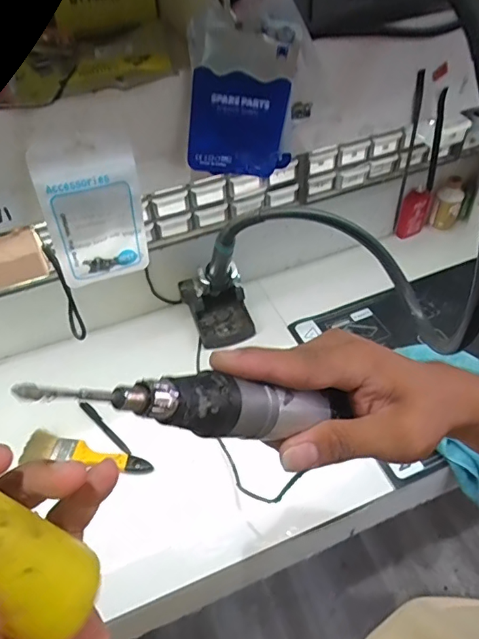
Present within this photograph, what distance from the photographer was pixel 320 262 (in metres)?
0.973

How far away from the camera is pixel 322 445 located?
258 millimetres

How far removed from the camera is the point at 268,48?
1.120ft

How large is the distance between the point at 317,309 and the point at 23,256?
730mm

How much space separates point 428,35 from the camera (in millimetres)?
398

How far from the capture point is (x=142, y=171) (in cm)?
41.7

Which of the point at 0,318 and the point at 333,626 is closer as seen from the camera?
the point at 0,318

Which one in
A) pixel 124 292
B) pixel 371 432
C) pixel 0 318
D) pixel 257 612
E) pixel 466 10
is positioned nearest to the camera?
pixel 371 432

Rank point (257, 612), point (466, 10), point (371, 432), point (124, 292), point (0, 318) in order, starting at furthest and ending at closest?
point (257, 612) > point (124, 292) > point (0, 318) > point (466, 10) > point (371, 432)

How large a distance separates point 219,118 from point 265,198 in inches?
12.50

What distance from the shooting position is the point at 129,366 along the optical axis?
874mm

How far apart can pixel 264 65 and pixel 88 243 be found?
20.2 centimetres

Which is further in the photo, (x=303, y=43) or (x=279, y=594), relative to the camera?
(x=279, y=594)

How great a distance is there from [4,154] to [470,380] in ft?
1.176

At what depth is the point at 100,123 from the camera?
1.171ft

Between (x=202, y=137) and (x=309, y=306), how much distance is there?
0.684 m

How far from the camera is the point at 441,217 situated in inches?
39.66

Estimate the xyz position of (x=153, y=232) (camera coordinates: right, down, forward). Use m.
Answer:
(-0.118, -0.119, 0.665)

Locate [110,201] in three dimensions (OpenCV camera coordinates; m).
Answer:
(-0.106, -0.097, 0.398)

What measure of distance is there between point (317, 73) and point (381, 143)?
37.8 centimetres

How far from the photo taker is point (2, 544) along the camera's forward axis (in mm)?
152

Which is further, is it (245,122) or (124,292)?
(124,292)

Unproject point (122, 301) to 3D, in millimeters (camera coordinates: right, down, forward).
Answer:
(-213, -33, 876)
